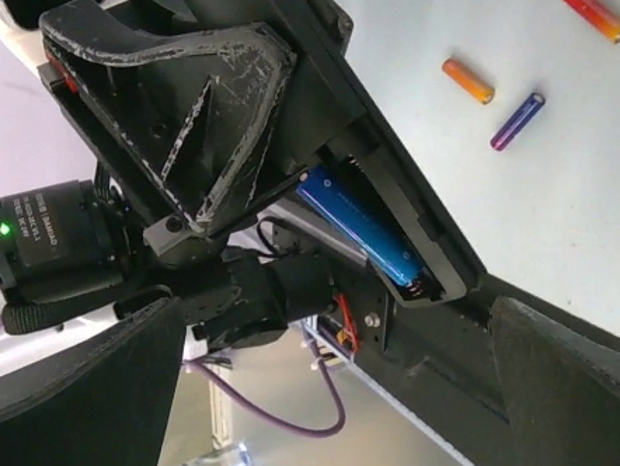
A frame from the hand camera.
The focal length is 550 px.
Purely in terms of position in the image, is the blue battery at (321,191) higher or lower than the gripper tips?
higher
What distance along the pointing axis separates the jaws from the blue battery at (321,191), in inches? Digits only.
1.1
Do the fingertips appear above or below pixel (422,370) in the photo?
above
